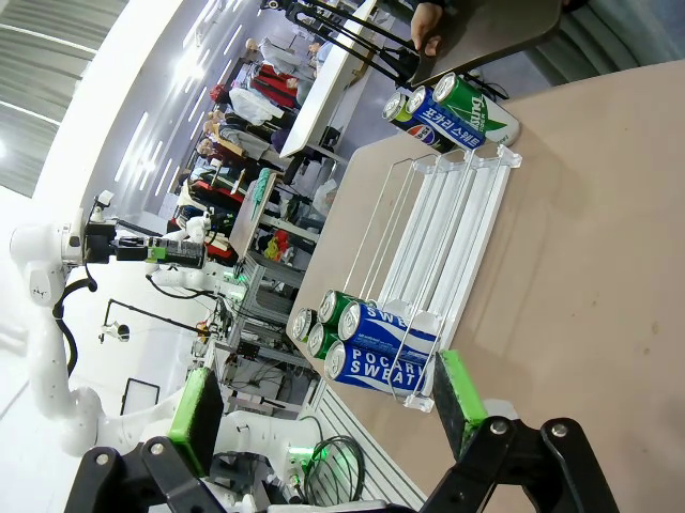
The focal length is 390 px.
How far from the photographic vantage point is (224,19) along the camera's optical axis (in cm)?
464.2

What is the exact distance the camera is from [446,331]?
0.510 metres

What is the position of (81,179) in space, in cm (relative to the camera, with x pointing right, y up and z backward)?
(-269.5, 88.9, -331.5)

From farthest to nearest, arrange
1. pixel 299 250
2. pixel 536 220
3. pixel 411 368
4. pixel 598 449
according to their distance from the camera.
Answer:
pixel 299 250 > pixel 411 368 > pixel 536 220 > pixel 598 449

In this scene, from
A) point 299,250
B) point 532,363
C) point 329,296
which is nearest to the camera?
point 532,363

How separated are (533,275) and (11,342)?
14.728 ft

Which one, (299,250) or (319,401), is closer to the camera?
(319,401)

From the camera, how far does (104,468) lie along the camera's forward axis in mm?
87

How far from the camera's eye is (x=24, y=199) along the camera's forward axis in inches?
118.85

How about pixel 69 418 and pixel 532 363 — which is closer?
pixel 532 363

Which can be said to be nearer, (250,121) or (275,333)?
(275,333)

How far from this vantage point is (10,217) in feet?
9.661

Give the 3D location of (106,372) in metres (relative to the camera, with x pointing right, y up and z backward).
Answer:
(-2.149, -0.974, -2.988)

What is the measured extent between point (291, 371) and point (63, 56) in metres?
4.144

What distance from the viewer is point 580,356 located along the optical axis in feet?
1.078

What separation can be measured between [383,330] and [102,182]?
14.331 ft

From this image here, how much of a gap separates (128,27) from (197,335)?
3.449 m

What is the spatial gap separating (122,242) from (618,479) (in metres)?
0.853

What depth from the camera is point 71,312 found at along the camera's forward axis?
301.0cm

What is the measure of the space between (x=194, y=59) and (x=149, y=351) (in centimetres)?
387.8

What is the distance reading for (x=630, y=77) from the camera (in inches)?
13.54

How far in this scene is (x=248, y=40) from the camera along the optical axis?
5.016 metres

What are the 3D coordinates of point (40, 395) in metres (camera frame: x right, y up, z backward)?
(-0.669, -0.289, -0.637)
